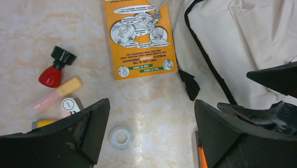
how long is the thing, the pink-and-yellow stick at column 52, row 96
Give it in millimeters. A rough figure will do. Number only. 126
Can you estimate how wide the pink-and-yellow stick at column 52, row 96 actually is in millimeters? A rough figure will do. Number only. 24
